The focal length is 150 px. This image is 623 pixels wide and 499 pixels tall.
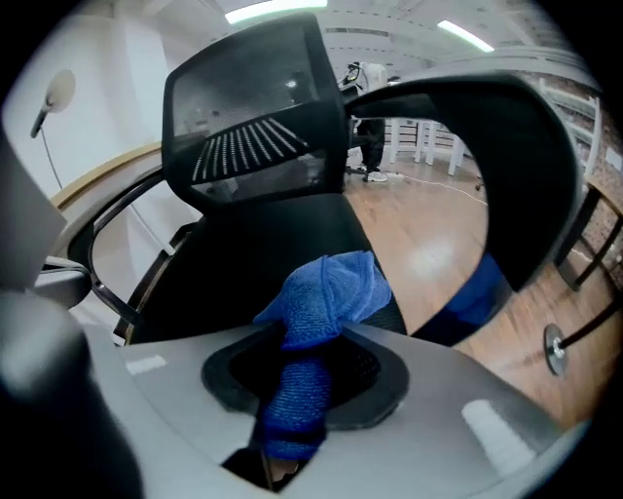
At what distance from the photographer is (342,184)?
14.31 inches

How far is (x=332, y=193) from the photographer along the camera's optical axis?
1.271ft

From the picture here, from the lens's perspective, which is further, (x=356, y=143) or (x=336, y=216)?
(x=356, y=143)

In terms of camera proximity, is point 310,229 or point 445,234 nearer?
point 310,229

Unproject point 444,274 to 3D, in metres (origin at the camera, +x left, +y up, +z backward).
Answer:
(-0.733, -0.154, -0.624)

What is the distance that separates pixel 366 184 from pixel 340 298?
1.66 metres

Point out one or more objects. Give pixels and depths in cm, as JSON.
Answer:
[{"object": "blue cloth", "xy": [326, 287], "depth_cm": 10.7}, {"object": "black chair seat", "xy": [264, 254], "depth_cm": 27.1}]

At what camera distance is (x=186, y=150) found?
10.88 inches

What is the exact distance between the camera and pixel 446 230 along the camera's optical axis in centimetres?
83.3

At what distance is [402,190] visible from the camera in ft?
4.27

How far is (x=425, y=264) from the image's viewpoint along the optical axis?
694 millimetres

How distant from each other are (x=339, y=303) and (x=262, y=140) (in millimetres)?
357

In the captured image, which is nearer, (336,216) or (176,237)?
(336,216)

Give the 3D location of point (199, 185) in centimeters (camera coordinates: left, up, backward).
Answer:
(30.4, 16.7, -33.6)

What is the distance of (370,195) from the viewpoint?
1.30 m

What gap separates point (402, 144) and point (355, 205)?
2.12 metres

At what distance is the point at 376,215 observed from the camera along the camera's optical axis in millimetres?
1071

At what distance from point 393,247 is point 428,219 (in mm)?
470
